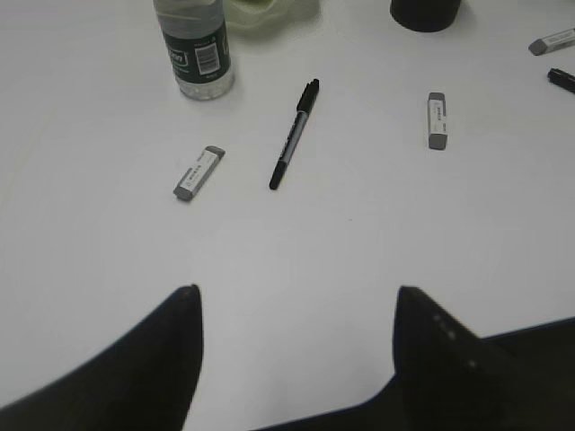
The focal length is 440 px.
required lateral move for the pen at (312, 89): Right.
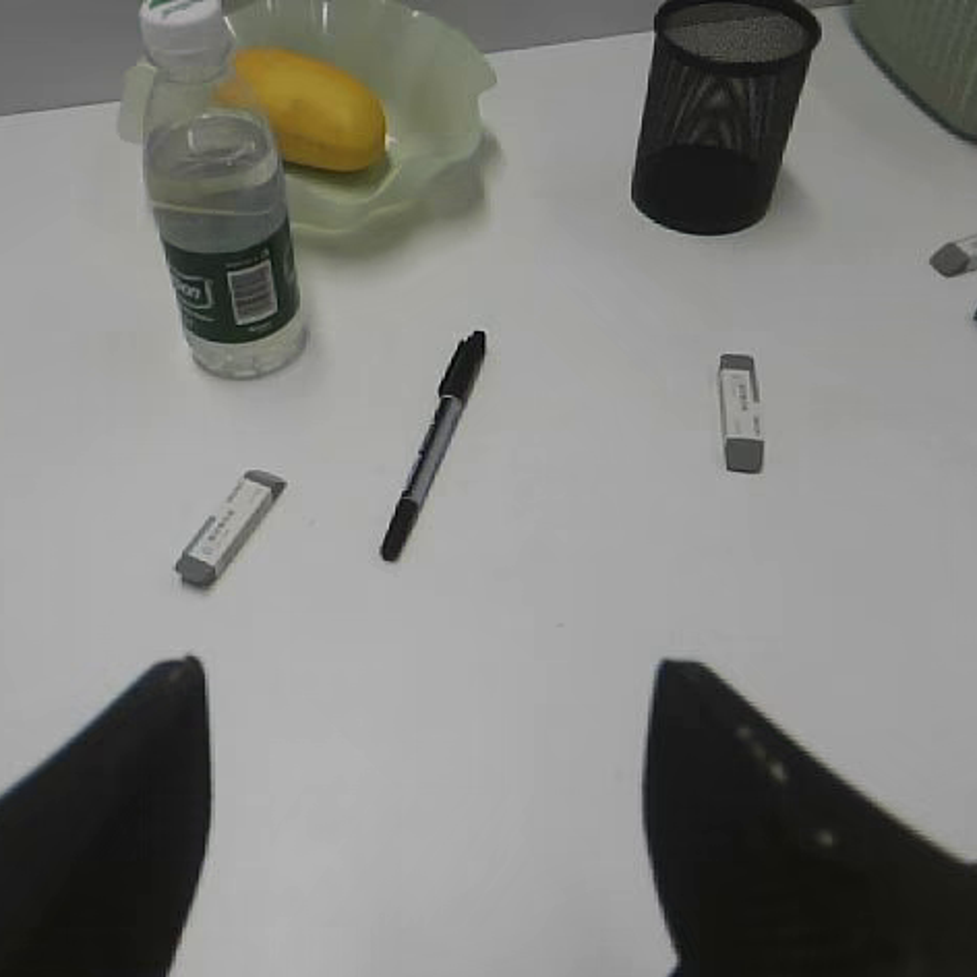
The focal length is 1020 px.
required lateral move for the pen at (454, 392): Right.
